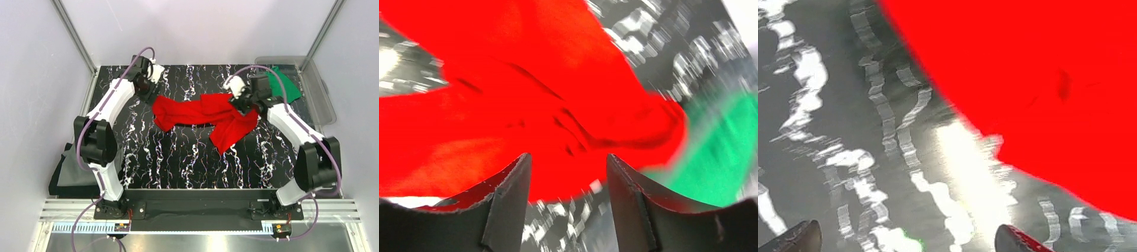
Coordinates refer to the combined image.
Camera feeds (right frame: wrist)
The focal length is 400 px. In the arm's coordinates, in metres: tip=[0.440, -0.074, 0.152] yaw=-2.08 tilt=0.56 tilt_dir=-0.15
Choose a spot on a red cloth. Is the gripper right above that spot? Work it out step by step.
Red cloth: at (1062, 47)
Where the gripper would land: (952, 145)
Gap right in the image: about 0.062 m
Gap up in the image: about 0.068 m
Image right, in the arm's axes = (cos(yaw), sin(yaw)) = (cos(-2.08), sin(-2.08)) = (-0.487, -0.873)
Image up, in the arm's axes = (-sin(yaw), cos(yaw)) = (0.873, -0.487)
Move = gap right * image right + gap up * image up = 0.062 * (-0.487, -0.873) + 0.068 * (0.873, -0.487) = (0.029, -0.087) m
Target = tip + move = (0.440, -0.074) + (0.029, -0.087) = (0.469, -0.161) m
Distance to move = sqrt(0.029^2 + (-0.087)^2) = 0.092 m
Lined up (within 0.02 m)? 0.092 >= 0.02, so no
